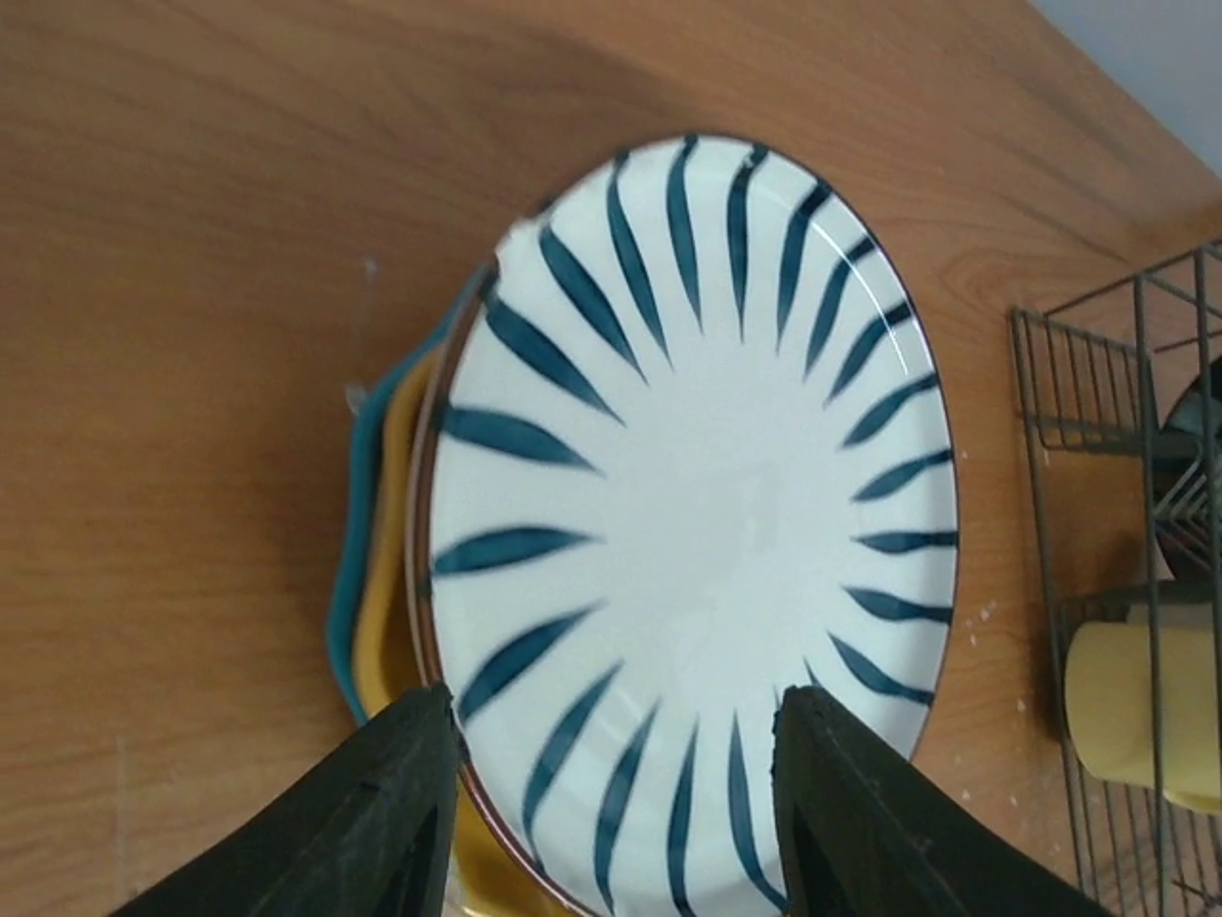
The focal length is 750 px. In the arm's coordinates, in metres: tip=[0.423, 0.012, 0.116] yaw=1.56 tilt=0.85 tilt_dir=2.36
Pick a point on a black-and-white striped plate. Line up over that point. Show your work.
Black-and-white striped plate: pixel (688, 478)
Spot straight below the gripper: (439, 682)
Gap right in the image ≈ 0.073 m
Gap up in the image ≈ 0.043 m
Image right, in the arm's axes = (cos(yaw), sin(yaw)) = (cos(1.56), sin(1.56)) = (0.011, 1.000)
Image up, in the arm's axes = (-sin(yaw), cos(yaw)) = (-1.000, 0.011)
Move = gap right * image right + gap up * image up = 0.073 * (0.011, 1.000) + 0.043 * (-1.000, 0.011) = (-0.042, 0.073) m
Target = tip + move = (0.423, 0.012) + (-0.042, 0.073) = (0.381, 0.085) m
Distance to move = sqrt((-0.042)^2 + 0.073^2) = 0.084 m
Lined up before the move (within 0.02 m)? 0.084 >= 0.02, so no
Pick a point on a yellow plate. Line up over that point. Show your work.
Yellow plate: pixel (392, 574)
Spot straight below the gripper: (439, 682)
Gap right in the image ≈ -0.007 m
Gap up in the image ≈ 0.020 m
Image right, in the arm's axes = (cos(yaw), sin(yaw)) = (cos(1.56), sin(1.56)) = (0.011, 1.000)
Image up, in the arm's axes = (-sin(yaw), cos(yaw)) = (-1.000, 0.011)
Move = gap right * image right + gap up * image up = -0.007 * (0.011, 1.000) + 0.020 * (-1.000, 0.011) = (-0.020, -0.007) m
Target = tip + move = (0.423, 0.012) + (-0.020, -0.007) = (0.403, 0.005) m
Distance to move = sqrt((-0.020)^2 + (-0.007)^2) = 0.021 m
Lined up before the move (within 0.02 m)? 0.021 >= 0.02, so no
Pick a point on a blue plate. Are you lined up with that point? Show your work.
Blue plate: pixel (344, 631)
Spot straight below the gripper: (439, 682)
Gap right in the image ≈ -0.010 m
Gap up in the image ≈ 0.008 m
Image right, in the arm's axes = (cos(yaw), sin(yaw)) = (cos(1.56), sin(1.56)) = (0.011, 1.000)
Image up, in the arm's axes = (-sin(yaw), cos(yaw)) = (-1.000, 0.011)
Move = gap right * image right + gap up * image up = -0.010 * (0.011, 1.000) + 0.008 * (-1.000, 0.011) = (-0.008, -0.010) m
Target = tip + move = (0.423, 0.012) + (-0.008, -0.010) = (0.415, 0.002) m
Distance to move = sqrt((-0.008)^2 + (-0.010)^2) = 0.013 m
Lined up (within 0.02 m)? 0.013 < 0.02, so yes
